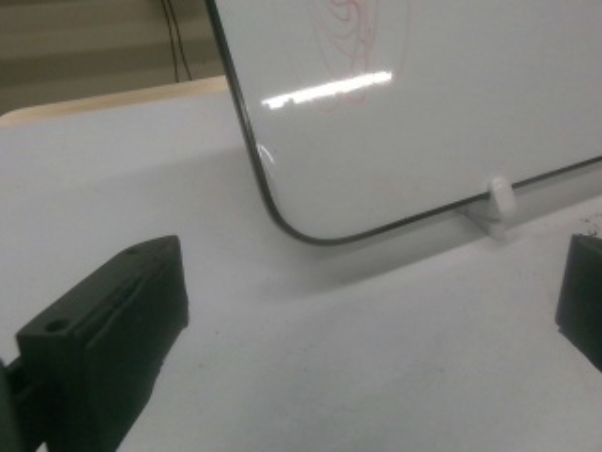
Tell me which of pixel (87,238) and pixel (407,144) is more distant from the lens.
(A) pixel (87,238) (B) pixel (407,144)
(A) pixel (87,238)
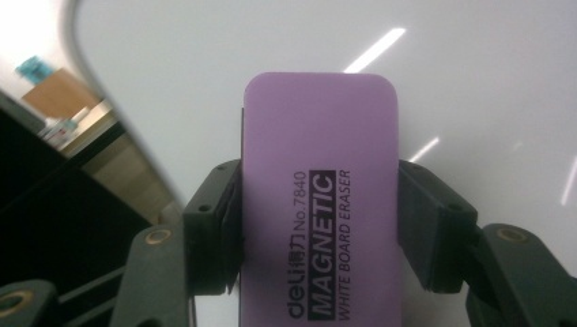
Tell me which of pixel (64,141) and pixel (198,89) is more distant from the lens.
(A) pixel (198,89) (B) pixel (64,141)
(B) pixel (64,141)
